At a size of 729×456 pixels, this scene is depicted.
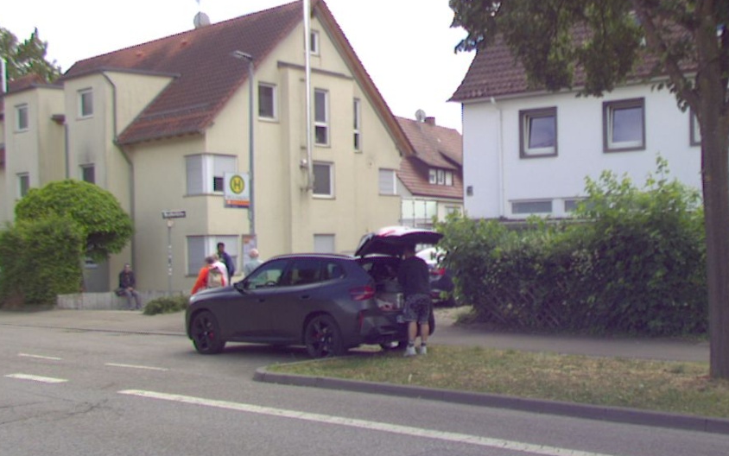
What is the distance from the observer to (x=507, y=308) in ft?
52.5

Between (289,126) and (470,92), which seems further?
(289,126)

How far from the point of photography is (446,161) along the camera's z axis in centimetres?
6403

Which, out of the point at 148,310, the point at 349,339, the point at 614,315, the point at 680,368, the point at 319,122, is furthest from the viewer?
the point at 319,122

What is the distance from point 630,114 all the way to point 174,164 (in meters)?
16.2

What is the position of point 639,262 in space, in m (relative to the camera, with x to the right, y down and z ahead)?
(4.50, 0.54, 13.65)

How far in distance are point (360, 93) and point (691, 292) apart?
24.5 m

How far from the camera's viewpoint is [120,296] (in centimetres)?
2933

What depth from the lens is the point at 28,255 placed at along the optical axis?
28.3 metres

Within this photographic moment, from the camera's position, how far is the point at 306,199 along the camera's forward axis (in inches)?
1311

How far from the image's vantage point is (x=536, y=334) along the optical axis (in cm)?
1528

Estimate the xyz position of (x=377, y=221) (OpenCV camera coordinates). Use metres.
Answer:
(0.63, -0.27, 36.94)

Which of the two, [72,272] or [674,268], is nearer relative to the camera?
[674,268]

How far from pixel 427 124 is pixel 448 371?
5766cm

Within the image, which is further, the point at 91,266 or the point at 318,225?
the point at 318,225

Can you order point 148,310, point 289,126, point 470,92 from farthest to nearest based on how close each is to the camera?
point 289,126, point 470,92, point 148,310

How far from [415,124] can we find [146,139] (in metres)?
35.8

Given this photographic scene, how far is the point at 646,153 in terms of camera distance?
2343 centimetres

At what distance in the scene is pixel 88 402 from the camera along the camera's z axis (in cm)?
1055

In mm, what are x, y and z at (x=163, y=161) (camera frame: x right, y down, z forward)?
(-7178, -2327, 32497)

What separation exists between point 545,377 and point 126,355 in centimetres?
888

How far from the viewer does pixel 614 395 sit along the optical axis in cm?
861

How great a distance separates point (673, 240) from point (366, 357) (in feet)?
17.5
